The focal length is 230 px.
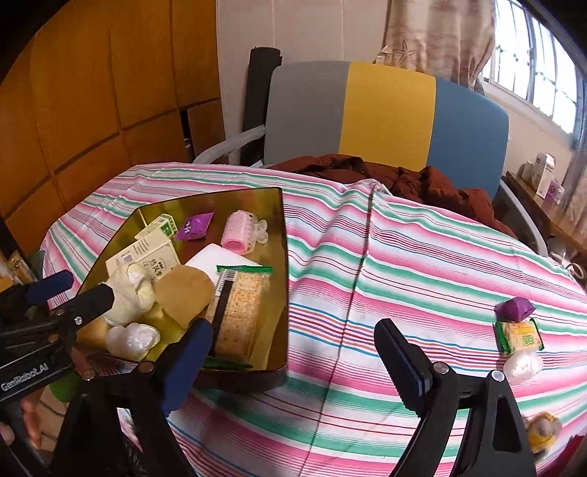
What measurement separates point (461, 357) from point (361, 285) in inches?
6.26

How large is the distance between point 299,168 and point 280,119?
47.0 centimetres

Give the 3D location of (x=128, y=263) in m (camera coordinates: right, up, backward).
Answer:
(-0.167, -0.006, -0.187)

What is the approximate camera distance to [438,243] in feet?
1.077

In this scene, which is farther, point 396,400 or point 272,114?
point 272,114

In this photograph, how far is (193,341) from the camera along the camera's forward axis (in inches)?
3.47

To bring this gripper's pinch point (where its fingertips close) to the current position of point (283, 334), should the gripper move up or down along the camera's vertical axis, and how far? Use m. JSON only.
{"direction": "down", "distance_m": 0.025}

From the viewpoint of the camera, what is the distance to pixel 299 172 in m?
0.659

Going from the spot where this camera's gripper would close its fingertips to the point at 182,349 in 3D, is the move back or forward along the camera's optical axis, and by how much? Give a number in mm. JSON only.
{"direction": "back", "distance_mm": 50}

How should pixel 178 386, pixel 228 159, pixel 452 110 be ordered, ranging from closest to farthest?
1. pixel 178 386
2. pixel 452 110
3. pixel 228 159

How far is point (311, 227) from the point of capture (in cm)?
35.6

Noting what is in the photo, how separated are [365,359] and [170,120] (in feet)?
4.363

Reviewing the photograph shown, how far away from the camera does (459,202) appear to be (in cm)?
42.4

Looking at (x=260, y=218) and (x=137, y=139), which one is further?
(x=137, y=139)

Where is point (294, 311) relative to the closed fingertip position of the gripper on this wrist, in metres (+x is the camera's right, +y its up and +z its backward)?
(0.001, -0.023, -0.112)

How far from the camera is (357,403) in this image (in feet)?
0.545

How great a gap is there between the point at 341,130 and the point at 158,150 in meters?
0.914

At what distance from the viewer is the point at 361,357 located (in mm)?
201

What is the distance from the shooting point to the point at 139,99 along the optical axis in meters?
0.686

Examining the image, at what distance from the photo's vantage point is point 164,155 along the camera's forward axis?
983 millimetres

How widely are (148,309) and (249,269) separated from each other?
0.396 feet

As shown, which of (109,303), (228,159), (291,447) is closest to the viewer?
(109,303)

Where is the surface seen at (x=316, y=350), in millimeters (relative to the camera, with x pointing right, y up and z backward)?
(23, -92, -207)

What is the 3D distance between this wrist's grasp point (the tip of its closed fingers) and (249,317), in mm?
83

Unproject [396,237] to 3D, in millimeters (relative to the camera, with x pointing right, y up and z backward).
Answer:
(165, 31, -330)

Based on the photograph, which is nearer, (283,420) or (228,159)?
(283,420)

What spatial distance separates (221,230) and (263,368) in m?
0.233
